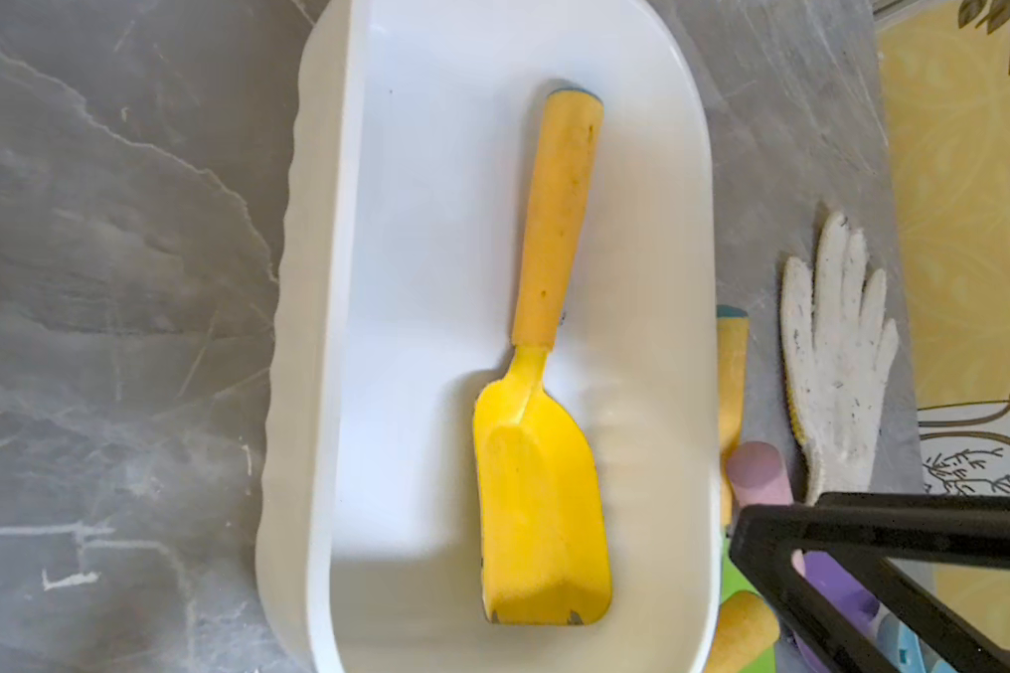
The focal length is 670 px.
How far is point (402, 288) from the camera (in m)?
0.25
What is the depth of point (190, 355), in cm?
20.2
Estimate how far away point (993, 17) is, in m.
0.57
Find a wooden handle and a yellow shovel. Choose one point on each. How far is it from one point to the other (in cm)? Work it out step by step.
Wooden handle: pixel (572, 112), depth ≈ 27.2 cm
Yellow shovel: pixel (545, 543), depth ≈ 25.1 cm
Difference in the image plane ≈ 16.1 cm
Depth difference = 27.2 - 25.1 = 2.1 cm
Distance = √(difference in the image plane² + depth difference²) = √(16.1² + 2.1²) = 16.2 cm
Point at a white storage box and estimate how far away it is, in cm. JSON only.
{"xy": [472, 13], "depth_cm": 25.0}
